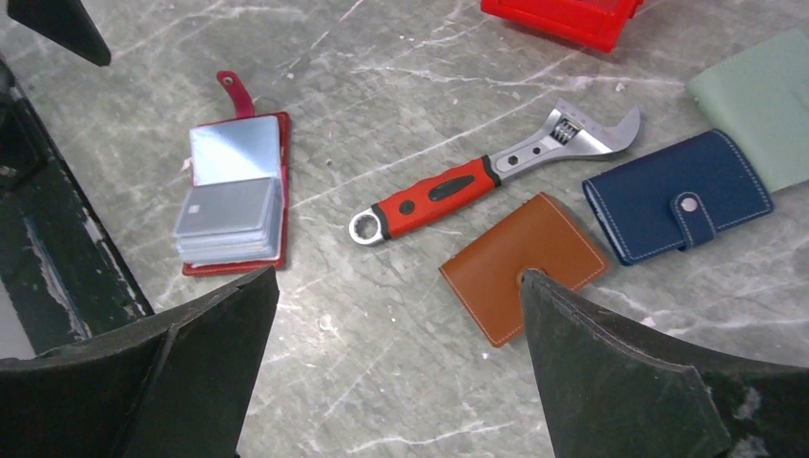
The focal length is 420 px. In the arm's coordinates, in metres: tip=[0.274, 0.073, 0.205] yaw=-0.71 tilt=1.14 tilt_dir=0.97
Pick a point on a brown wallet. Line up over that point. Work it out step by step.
Brown wallet: at (537, 240)
Spot straight below the gripper: (460, 312)
Offset right in the picture ≈ 0.063 m
Offset up in the picture ≈ 0.051 m
Picture right, in the arm's axes = (cos(yaw), sin(yaw)) = (cos(-0.71), sin(-0.71)) = (0.758, -0.652)
Picture up, in the arm's axes = (-sin(yaw), cos(yaw)) = (0.652, 0.758)
Move = offset right × picture right + offset up × picture up = 0.063 × (0.758, -0.652) + 0.051 × (0.652, 0.758) = (0.081, -0.002) m
Target = tip + move = (0.274, 0.073) + (0.081, -0.002) = (0.355, 0.071) m
Length of the move = √(0.081² + (-0.002)²) = 0.081 m
Lined up before the move (within 0.02 m)? 0.081 ≥ 0.02, so no
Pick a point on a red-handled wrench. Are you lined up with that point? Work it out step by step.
Red-handled wrench: at (571, 137)
Spot straight below the gripper: (460, 312)
Offset right in the picture ≈ 0.096 m
Offset up in the picture ≈ 0.137 m
Picture right, in the arm's axes = (cos(yaw), sin(yaw)) = (cos(-0.71), sin(-0.71)) = (0.758, -0.652)
Picture up, in the arm's axes = (-sin(yaw), cos(yaw)) = (0.652, 0.758)
Move = offset right × picture right + offset up × picture up = 0.096 × (0.758, -0.652) + 0.137 × (0.652, 0.758) = (0.162, 0.041) m
Target = tip + move = (0.274, 0.073) + (0.162, 0.041) = (0.436, 0.114) m
Length of the move = √(0.162² + 0.041²) = 0.167 m
Lined up (within 0.02 m)? 0.167 ≥ 0.02, so no
